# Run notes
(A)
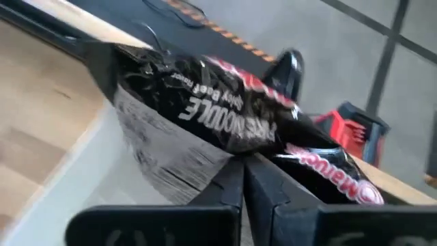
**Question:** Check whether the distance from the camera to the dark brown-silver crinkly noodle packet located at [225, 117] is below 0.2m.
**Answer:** Yes.

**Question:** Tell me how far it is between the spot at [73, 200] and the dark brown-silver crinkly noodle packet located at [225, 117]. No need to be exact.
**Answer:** Approximately 0.14m.

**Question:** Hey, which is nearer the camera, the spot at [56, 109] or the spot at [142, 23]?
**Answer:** The spot at [56, 109].

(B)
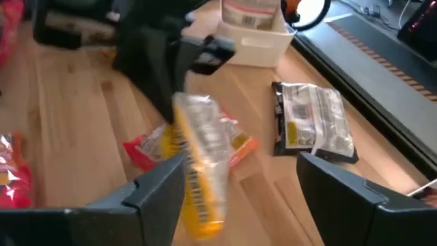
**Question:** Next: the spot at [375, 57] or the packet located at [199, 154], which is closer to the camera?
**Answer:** The packet located at [199, 154].

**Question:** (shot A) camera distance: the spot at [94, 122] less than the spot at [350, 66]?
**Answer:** Yes.

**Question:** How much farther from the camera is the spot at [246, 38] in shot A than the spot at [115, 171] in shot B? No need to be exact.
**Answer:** 0.97m.

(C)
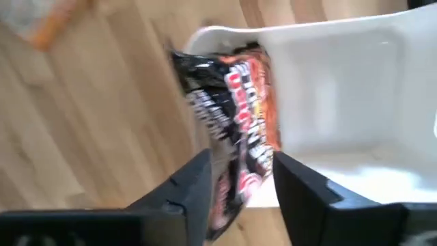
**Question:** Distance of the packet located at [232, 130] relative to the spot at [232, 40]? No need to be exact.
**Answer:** Approximately 0.12m.

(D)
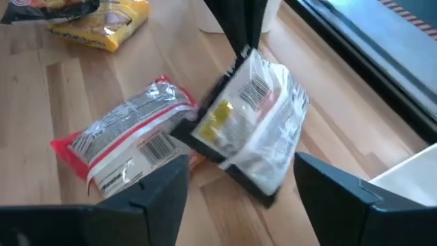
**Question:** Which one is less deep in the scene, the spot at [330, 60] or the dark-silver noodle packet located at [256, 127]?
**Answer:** The dark-silver noodle packet located at [256, 127].

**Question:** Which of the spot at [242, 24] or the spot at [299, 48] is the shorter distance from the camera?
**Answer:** The spot at [242, 24].

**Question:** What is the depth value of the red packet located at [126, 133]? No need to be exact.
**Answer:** Approximately 0.22m.

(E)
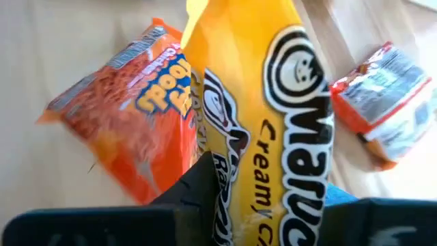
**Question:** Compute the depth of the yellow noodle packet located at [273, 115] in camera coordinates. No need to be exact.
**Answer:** Approximately 0.06m.

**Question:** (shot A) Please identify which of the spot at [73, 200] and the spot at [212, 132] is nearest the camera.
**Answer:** The spot at [212, 132].

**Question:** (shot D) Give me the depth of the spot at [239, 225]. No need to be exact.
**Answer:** Approximately 0.22m.

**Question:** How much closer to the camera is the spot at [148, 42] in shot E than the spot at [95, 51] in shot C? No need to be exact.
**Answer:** 0.04m.

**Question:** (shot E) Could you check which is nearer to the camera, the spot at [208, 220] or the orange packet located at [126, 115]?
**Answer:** The spot at [208, 220].

